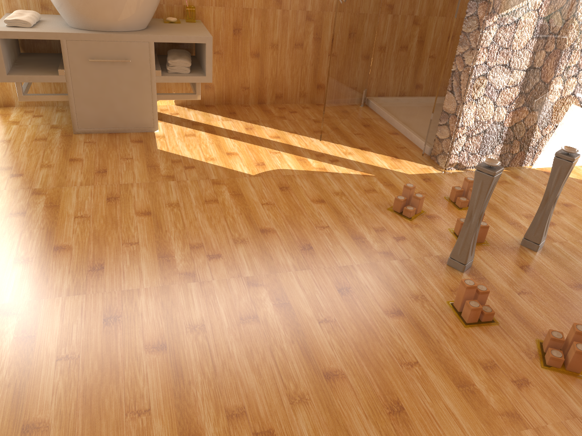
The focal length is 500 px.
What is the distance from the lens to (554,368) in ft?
5.41

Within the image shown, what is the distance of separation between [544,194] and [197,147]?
72.0 inches

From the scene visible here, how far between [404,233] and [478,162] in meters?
0.95

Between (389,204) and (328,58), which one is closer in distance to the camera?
(389,204)

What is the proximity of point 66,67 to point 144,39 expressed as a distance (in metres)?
0.45

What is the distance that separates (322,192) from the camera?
2.58 metres

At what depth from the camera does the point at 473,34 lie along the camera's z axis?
2573 millimetres

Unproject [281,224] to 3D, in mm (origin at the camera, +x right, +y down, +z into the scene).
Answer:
(-45, 30, 2276)

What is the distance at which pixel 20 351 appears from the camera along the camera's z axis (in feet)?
4.98

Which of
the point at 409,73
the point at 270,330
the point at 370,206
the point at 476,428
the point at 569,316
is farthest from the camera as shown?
the point at 409,73

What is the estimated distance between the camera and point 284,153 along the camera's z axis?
2.97m

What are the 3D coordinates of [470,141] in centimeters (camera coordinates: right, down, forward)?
(102, -43, 285)

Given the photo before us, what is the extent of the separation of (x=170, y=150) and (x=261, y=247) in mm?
1072

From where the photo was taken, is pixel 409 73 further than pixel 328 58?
Yes

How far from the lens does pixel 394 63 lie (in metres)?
3.84

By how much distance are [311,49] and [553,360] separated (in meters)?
2.67

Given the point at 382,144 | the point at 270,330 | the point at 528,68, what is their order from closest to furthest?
1. the point at 270,330
2. the point at 528,68
3. the point at 382,144

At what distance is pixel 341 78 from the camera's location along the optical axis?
10.4 ft

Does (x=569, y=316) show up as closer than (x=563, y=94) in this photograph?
Yes

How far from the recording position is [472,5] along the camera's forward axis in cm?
256

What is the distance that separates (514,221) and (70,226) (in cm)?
206

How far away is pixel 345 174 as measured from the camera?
279 centimetres

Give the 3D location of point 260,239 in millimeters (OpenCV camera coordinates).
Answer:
(-130, 91, 2160)
